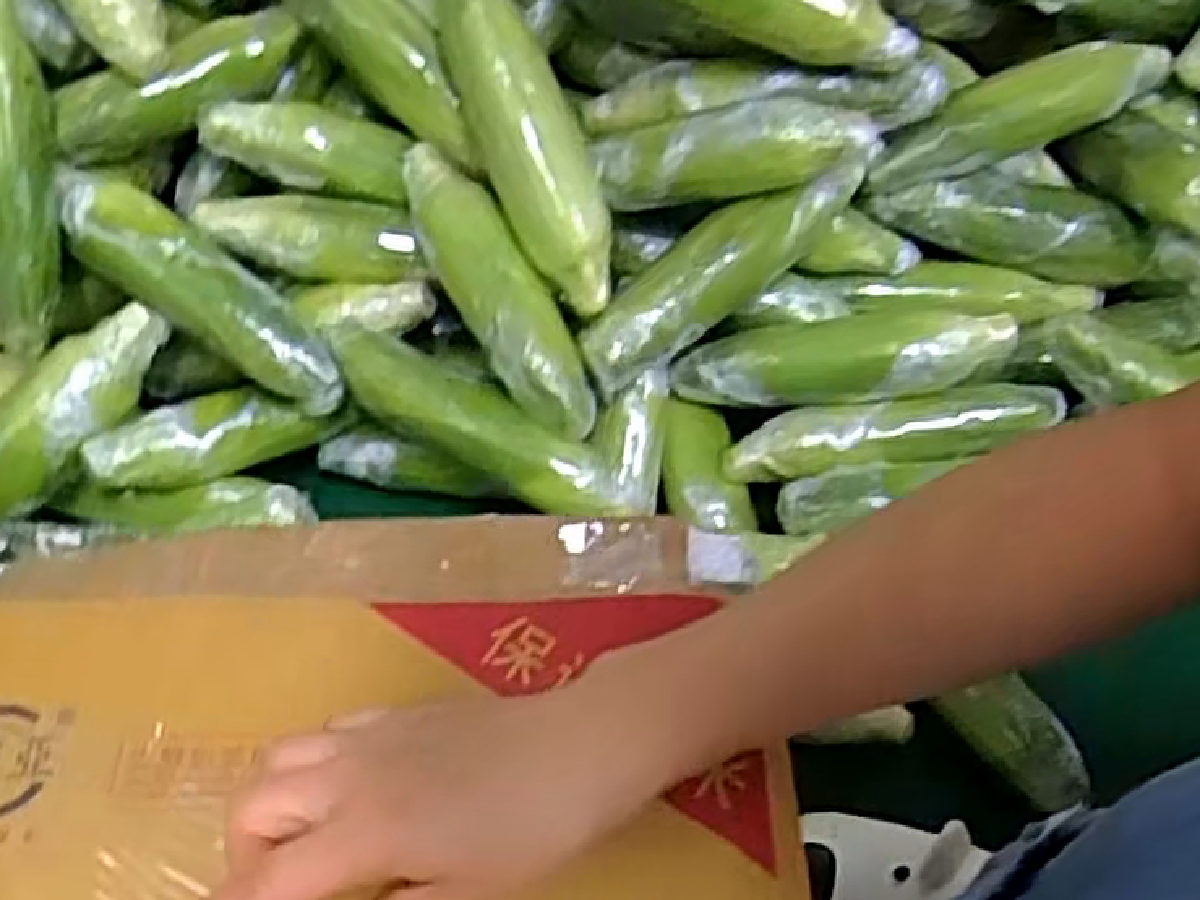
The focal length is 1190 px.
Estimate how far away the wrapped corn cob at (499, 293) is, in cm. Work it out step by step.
Endpoints: (410, 147), (585, 439)
Real size ≈ 21.2 cm
Apparent size = √((585 − 410)² + (439 − 147)²) = 340 px
Distance from the camera = focal length × real size / apparent size = 1190 × 21.2 / 340 = 74.2 cm
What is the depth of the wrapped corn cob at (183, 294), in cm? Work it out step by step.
Endpoints: (56, 189), (343, 386)
Real size ≈ 22.0 cm
Apparent size = √((343 − 56)² + (386 − 189)²) = 348 px
Distance from the camera = focal length × real size / apparent size = 1190 × 22.0 / 348 = 75.2 cm
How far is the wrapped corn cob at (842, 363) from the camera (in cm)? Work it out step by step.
Endpoints: (669, 382), (1018, 334)
Real size ≈ 22.9 cm
Apparent size = √((1018 − 669)² + (382 − 334)²) = 352 px
Distance from the camera = focal length × real size / apparent size = 1190 × 22.9 / 352 = 77.4 cm
